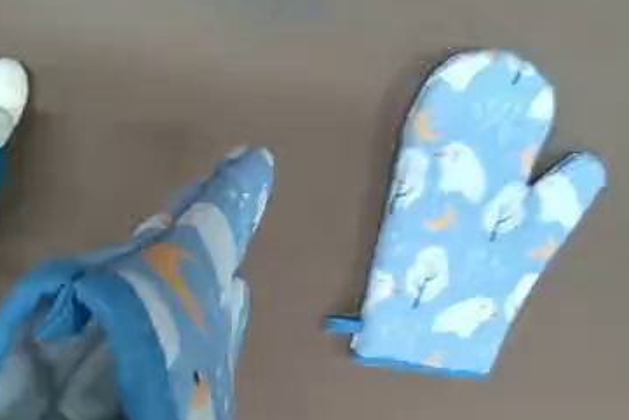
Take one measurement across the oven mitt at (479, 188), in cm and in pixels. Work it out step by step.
True span ≈ 25.4 cm
Edge pixels: (373, 363), (546, 81)
Span in pixels = √((546 − 373)² + (363 − 81)²) = 331 px
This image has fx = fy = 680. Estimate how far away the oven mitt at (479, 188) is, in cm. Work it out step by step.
Depth = focal length × true span / span in pixels = 680 × 25.4 / 331 = 52.2 cm
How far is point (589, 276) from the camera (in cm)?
57.8
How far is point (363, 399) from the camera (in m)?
0.603
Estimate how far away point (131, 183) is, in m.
0.495
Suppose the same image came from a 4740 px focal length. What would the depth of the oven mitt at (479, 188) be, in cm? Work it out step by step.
Depth = focal length × true span / span in pixels = 4740 × 25.4 / 331 = 363.7 cm
